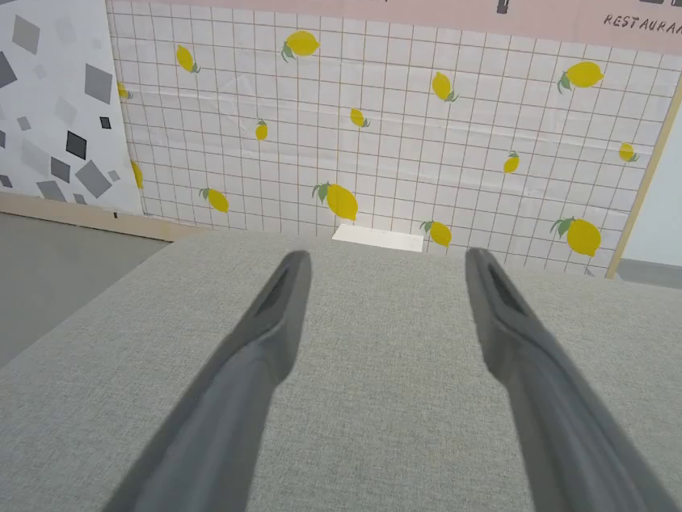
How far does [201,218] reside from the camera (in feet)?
3.744

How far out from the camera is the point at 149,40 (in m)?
0.923

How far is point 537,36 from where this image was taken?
2.425ft

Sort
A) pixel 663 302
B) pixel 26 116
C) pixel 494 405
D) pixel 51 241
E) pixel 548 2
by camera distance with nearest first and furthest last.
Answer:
pixel 494 405, pixel 663 302, pixel 548 2, pixel 26 116, pixel 51 241

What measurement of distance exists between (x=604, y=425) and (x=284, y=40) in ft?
3.114

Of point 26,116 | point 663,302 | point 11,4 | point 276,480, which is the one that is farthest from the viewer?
point 26,116

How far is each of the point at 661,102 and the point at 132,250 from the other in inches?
53.16

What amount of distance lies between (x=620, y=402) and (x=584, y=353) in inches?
2.05

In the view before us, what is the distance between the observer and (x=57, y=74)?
101.6 centimetres

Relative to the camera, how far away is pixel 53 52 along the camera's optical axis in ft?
3.250

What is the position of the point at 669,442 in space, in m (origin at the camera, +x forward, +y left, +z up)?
(0.249, -0.218, -0.125)

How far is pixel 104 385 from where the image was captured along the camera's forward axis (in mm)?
302

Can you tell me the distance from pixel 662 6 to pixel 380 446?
0.925 metres

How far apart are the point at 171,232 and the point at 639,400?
1168mm

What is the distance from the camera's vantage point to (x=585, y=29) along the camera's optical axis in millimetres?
713

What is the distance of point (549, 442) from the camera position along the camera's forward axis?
74 millimetres

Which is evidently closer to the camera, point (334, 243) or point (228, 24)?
point (334, 243)

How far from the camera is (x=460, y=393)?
11.31 inches

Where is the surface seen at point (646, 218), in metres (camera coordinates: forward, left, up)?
(0.995, -0.817, 0.099)

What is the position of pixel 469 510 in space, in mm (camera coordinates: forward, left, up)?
(219, -71, -140)

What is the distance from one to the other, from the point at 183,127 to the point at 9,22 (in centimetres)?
50.2

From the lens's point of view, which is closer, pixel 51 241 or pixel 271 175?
pixel 271 175
